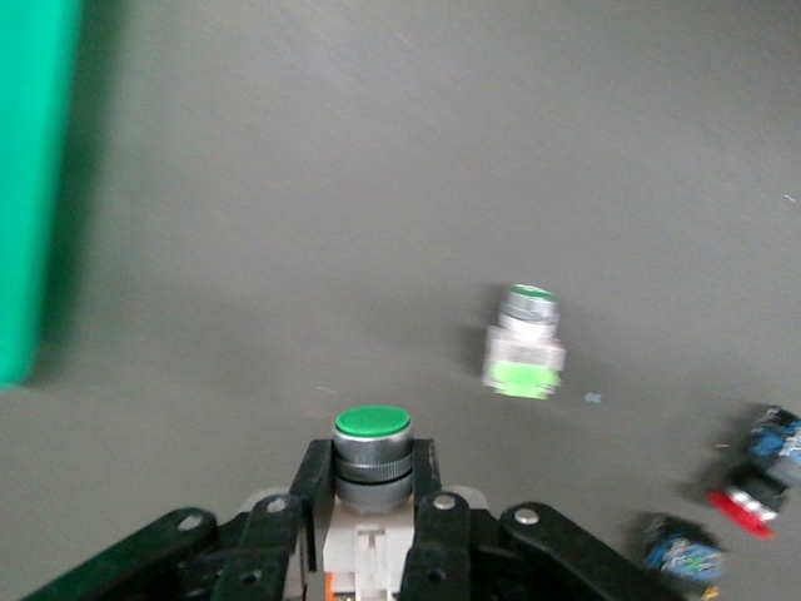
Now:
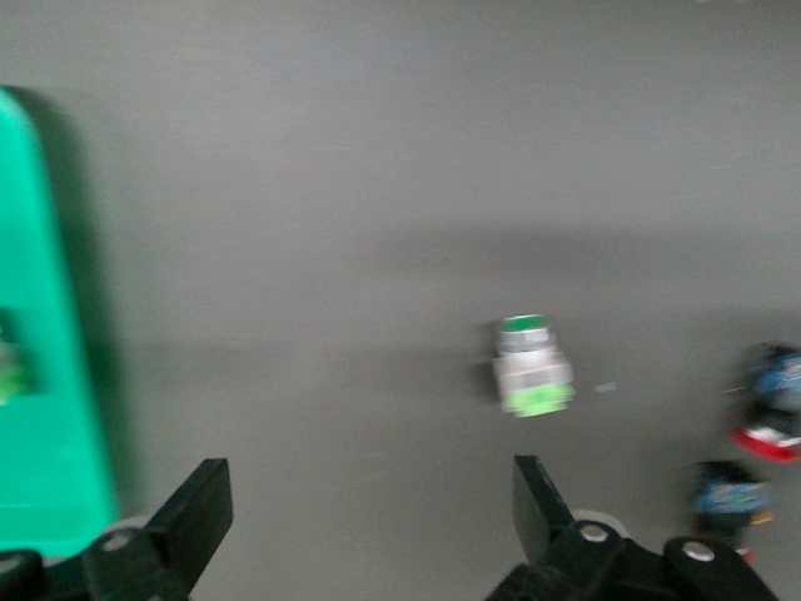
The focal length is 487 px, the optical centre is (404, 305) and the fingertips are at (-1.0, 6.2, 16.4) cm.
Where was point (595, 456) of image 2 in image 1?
[556, 467]
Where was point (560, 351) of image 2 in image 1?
[559, 340]
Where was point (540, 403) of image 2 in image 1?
[523, 384]
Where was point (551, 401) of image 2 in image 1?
[534, 386]
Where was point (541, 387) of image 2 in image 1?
[529, 366]
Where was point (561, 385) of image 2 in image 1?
[550, 370]
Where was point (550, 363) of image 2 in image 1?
[547, 343]
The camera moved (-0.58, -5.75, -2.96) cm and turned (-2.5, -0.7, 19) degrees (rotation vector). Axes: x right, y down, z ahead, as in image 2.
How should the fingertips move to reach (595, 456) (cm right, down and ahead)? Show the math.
Same point in image 1: (556, 467)
Lens distortion: small
With the camera's turn undone = (556, 467) rotated by (2.5, 0.7, -19) degrees = (602, 386)
Parallax in y = 386 - 456 = -70 px
Pixels from centre = 386 - 305 = 81 px
Depth = (focal length · move down - pixels from centre · move ahead) / parallax = (487 · (-5.75) - 81 · (-2.96)) / (-70) = (-2800.25 - (-239.76)) / (-70) = -2560.49 / (-70) = 36.6 cm
Right of the camera ≈ 14.5 cm
Down from the camera ≈ 11.4 cm
Offset = (right, down, depth) - fingertips = (14.5, 11.4, 36.6) - (-1.0, 6.2, 16.4) = (15.5, 5.2, 20.2) cm
If I closed now, would that point be between the fingertips? no
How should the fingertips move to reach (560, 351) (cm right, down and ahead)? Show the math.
Same point in image 1: (559, 340)
Lens distortion: small
With the camera's turn undone = (559, 340) rotated by (2.5, 0.7, -19) degrees = (565, 266)
Parallax in y = 266 - 351 = -85 px
Pixels from centre = 266 - 305 = -39 px
Depth = (focal length · move down - pixels from centre · move ahead) / parallax = (487 · (-5.75) - (-39) · (-2.96)) / (-85) = (-2800.25 - 115.44) / (-85) = -2915.69 / (-85) = 34.3 cm
Right of the camera = (x - centre x) · depth / focal length = (560 - 404) · 34.3 / 487 = 11.0 cm
Down from the camera = (y - centre y) · depth / focal length = (351 - 305) · 34.3 / 487 = 3.2 cm
Offset = (right, down, depth) - fingertips = (11.0, 3.2, 34.3) - (-1.0, 6.2, 16.4) = (12.0, -3.0, 17.9) cm
If I closed now, would that point be between the fingertips? no
